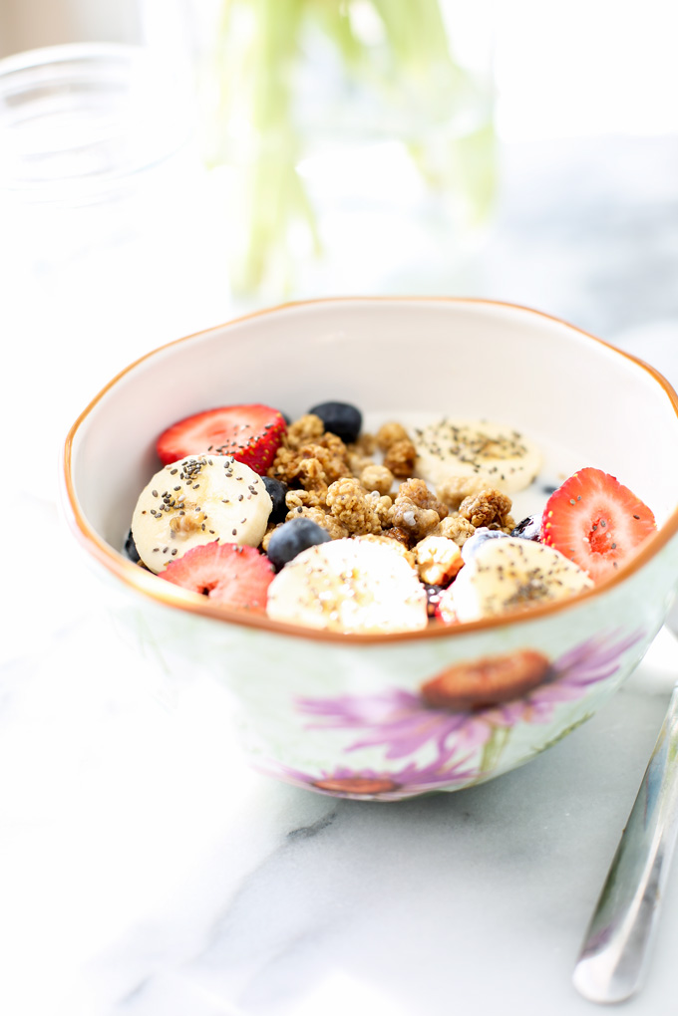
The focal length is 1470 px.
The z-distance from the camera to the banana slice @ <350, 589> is 12 in.
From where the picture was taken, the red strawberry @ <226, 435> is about 14 in away.
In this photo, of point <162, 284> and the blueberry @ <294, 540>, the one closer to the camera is the blueberry @ <294, 540>.
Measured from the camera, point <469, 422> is 15 in away.
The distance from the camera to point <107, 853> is 12 in.
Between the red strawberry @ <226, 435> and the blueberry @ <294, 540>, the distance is 2 in.
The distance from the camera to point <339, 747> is 11 in.
